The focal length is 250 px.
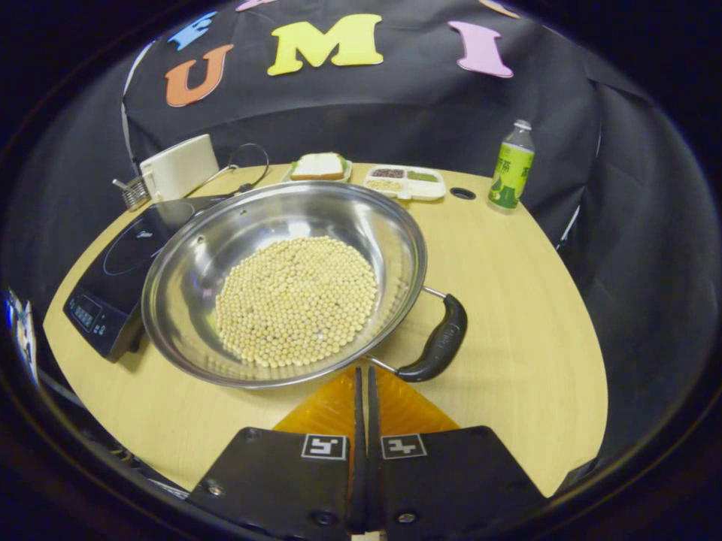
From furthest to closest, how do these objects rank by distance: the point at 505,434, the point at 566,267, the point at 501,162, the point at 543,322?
the point at 566,267, the point at 501,162, the point at 543,322, the point at 505,434

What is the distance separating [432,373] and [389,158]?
0.707 meters

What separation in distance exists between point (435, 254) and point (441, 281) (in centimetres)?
5.3

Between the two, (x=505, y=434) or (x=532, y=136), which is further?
(x=532, y=136)

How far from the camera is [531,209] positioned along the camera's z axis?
648 mm

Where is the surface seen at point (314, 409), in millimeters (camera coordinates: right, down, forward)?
(-21, 71, 91)

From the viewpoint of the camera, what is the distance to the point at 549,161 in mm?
511

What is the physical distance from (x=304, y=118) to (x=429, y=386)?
788mm

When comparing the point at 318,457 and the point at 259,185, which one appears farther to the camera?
the point at 259,185

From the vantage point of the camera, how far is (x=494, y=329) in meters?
0.212

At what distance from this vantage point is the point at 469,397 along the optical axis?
163 mm

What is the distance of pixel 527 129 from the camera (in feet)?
0.856

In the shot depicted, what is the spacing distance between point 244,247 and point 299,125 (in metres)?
0.577

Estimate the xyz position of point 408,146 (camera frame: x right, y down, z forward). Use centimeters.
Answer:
(14.1, -42.2, 62.5)

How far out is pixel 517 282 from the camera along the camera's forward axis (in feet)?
0.841

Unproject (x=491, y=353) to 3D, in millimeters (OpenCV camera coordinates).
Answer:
(123, 88, 193)

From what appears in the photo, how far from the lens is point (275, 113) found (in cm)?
56.7

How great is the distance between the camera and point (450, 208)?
0.396m

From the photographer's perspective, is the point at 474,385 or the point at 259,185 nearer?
the point at 474,385

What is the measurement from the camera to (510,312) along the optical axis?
224 mm

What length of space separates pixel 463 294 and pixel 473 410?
143 mm

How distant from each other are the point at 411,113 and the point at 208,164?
1.990 ft

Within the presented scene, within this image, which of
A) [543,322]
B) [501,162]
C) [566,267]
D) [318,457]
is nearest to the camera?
[318,457]
